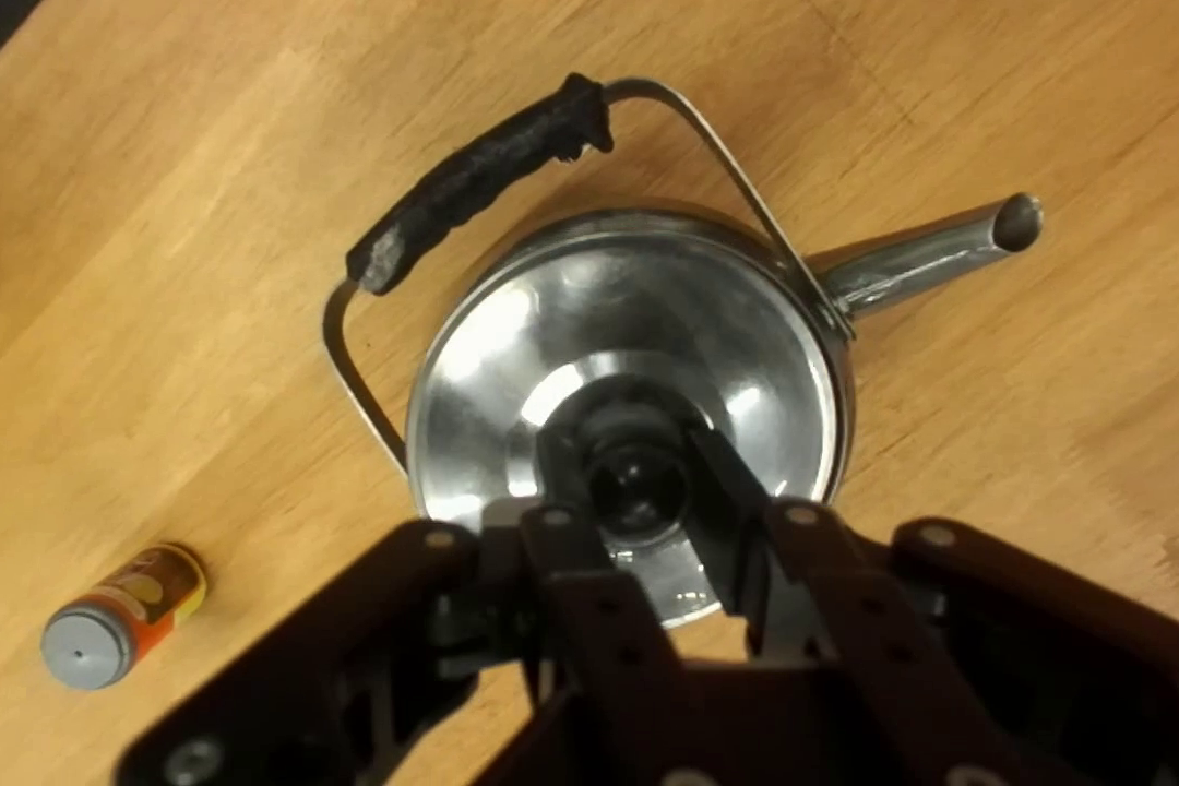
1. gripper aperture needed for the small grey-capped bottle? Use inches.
around 1.1 in
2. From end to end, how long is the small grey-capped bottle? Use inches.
around 2.3 in
